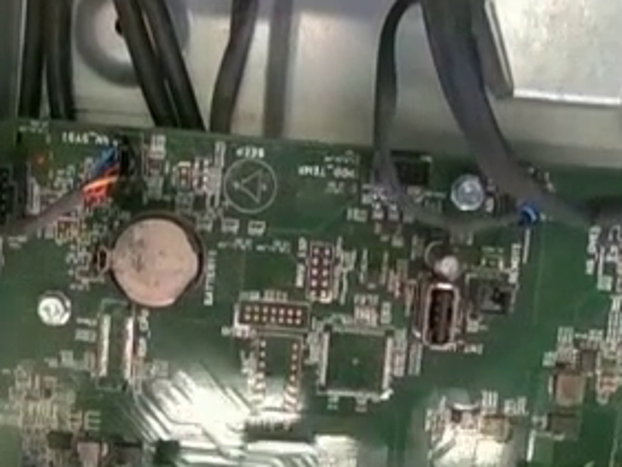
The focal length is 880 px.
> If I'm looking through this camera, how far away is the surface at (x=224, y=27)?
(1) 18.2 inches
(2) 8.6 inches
(2)
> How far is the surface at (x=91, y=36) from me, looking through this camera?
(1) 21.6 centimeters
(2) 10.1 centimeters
(1)
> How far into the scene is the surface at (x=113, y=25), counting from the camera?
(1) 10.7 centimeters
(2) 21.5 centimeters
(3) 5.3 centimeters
(2)
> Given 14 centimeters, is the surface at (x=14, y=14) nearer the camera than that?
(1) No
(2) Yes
(1)
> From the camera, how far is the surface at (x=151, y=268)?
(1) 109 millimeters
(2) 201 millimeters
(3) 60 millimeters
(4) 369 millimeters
(2)
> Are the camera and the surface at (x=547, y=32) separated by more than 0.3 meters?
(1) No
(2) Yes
(1)
